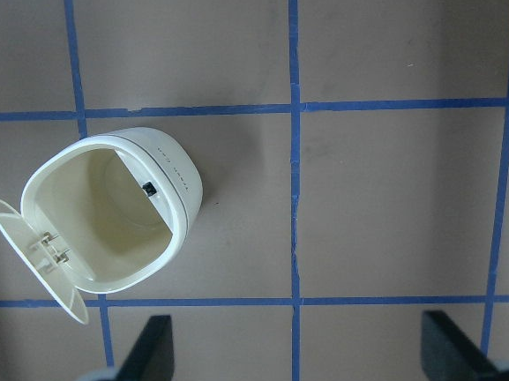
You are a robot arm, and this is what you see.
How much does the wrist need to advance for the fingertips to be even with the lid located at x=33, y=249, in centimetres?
17.5
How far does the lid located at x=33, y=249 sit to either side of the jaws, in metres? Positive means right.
-0.202
